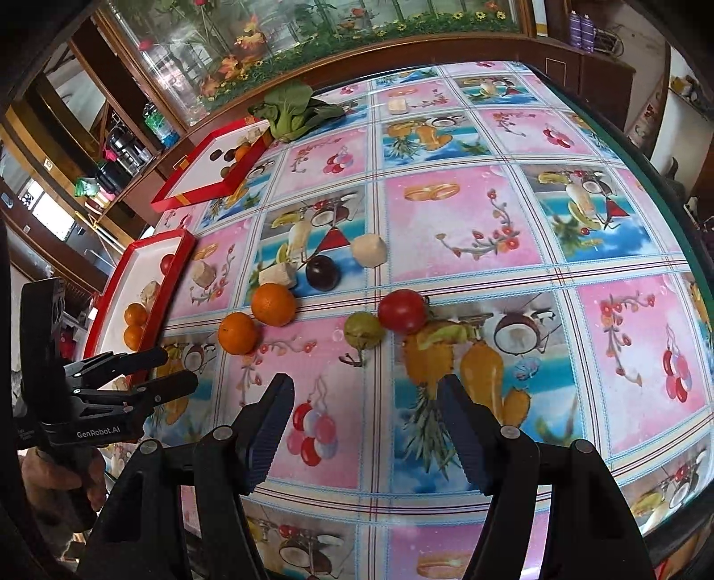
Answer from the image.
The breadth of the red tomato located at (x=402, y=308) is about 3.2 centimetres.
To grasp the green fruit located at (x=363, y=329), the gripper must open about 2.4 centimetres.
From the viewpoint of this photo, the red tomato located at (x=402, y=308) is 17.1 centimetres away.
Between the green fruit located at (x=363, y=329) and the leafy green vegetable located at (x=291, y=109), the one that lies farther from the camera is the leafy green vegetable.
